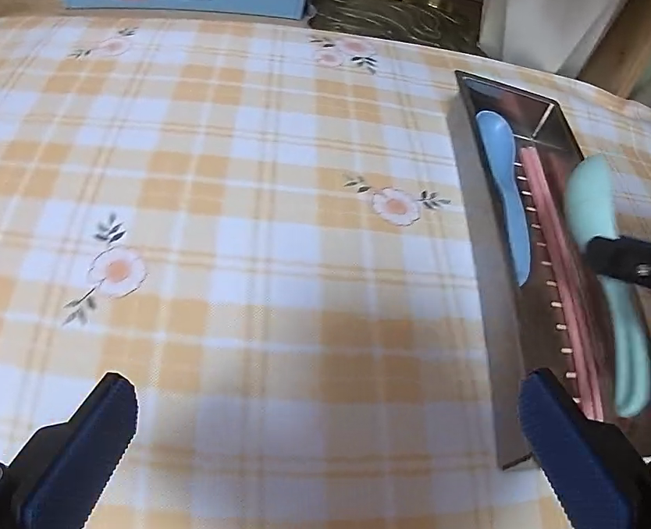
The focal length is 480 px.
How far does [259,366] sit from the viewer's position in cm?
21.9

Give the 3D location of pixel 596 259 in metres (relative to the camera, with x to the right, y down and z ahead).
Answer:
(0.136, -0.001, 0.215)

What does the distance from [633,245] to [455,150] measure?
0.168 m

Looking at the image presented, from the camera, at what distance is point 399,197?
0.301m

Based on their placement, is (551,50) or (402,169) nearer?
(402,169)

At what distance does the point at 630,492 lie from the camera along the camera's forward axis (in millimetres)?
63

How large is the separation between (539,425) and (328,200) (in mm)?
210

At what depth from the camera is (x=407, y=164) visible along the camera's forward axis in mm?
322

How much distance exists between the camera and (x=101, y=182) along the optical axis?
0.262 metres

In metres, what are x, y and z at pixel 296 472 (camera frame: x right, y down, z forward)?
(-0.012, 0.090, 0.193)

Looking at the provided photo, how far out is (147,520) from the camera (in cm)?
16.8

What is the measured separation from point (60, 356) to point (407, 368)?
0.168m

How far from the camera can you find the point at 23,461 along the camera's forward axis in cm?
7.0

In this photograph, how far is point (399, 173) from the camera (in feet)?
1.033

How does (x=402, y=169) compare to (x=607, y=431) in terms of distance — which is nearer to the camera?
(x=607, y=431)

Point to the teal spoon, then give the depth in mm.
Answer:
(600, 218), 230 mm

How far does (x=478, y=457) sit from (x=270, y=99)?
273mm

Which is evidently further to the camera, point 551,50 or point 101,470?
point 551,50
